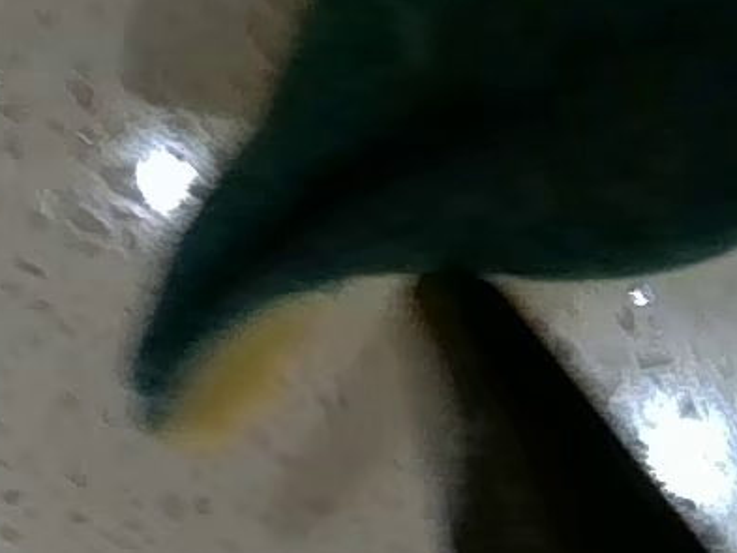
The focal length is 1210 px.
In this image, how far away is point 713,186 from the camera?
147 millimetres

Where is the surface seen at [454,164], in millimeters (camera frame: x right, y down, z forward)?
(9, -12, 141)

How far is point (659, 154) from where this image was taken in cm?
14.5

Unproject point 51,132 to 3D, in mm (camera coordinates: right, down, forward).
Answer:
(-42, -19, 155)

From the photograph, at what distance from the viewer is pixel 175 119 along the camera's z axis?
152 millimetres

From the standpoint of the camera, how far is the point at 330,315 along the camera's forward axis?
160 mm

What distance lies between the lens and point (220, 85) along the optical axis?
150mm

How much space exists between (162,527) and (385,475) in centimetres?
3.4

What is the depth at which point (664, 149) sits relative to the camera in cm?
14.5

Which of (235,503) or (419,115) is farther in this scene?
(235,503)

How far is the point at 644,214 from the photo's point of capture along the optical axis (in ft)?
0.482

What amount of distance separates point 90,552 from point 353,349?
0.054m

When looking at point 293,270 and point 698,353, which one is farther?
point 698,353

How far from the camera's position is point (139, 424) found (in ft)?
0.554

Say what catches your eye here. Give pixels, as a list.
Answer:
- sponge (646, 4)

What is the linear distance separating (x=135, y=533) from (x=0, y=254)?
4.7 cm

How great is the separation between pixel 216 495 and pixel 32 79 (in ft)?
0.210
